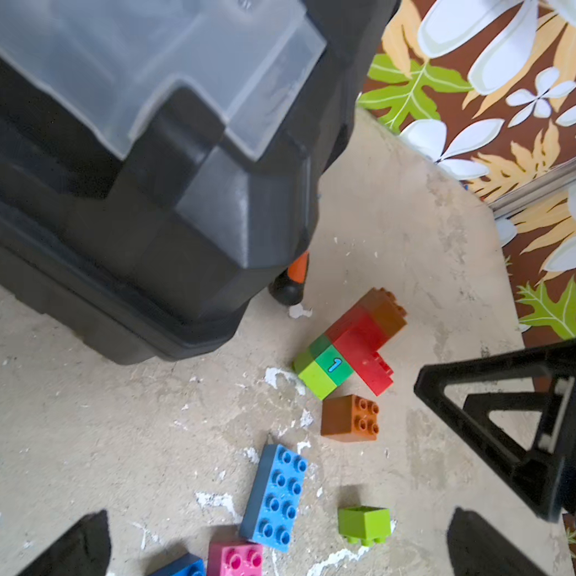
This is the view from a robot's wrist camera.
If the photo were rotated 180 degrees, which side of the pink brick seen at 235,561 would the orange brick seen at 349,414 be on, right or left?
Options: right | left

left

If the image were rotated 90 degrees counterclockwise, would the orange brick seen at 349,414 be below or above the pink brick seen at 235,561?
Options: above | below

above

